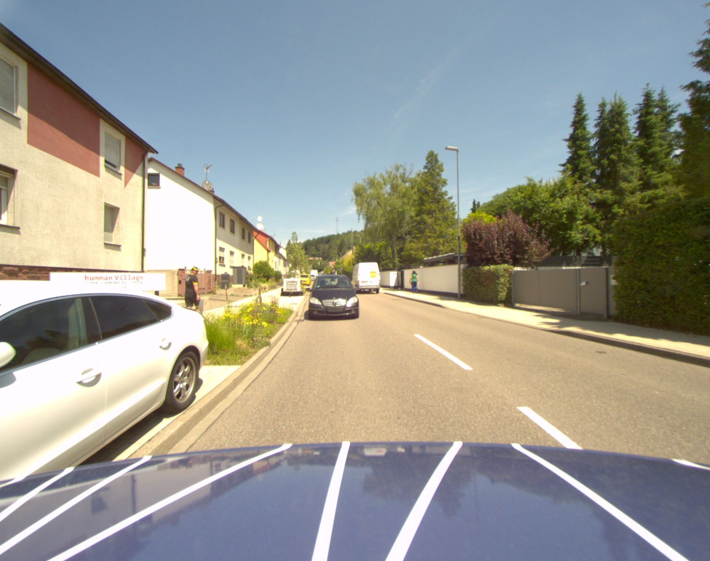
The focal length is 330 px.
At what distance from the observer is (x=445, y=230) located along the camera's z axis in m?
27.4

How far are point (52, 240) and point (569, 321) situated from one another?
51.6 feet

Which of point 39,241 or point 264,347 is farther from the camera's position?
point 39,241

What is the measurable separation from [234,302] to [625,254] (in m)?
18.2

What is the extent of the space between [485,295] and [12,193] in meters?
16.5

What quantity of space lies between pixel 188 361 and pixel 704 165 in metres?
12.6

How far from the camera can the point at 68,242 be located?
984cm

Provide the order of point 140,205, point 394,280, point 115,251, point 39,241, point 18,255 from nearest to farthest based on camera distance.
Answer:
1. point 18,255
2. point 39,241
3. point 115,251
4. point 140,205
5. point 394,280

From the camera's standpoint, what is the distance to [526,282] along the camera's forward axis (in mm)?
13349

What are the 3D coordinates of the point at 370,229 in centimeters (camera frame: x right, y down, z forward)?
(168, -586, 3783)

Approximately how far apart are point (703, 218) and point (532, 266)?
876cm

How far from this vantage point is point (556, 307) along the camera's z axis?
1177 centimetres

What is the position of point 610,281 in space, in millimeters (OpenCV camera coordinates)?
(7217, 21, 9563)

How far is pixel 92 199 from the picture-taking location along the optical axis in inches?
430

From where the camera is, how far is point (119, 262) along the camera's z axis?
40.8 ft

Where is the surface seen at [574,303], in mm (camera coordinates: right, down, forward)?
(7141, 743, 10977)

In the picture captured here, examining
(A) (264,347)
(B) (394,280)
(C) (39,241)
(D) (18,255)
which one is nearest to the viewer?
(A) (264,347)

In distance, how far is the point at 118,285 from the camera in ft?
33.5

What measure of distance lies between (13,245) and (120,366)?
8708 mm

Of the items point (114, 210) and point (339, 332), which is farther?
point (114, 210)

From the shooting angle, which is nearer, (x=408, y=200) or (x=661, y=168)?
(x=661, y=168)

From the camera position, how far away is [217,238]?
81.6 feet

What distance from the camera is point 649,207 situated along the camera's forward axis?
17.7 metres
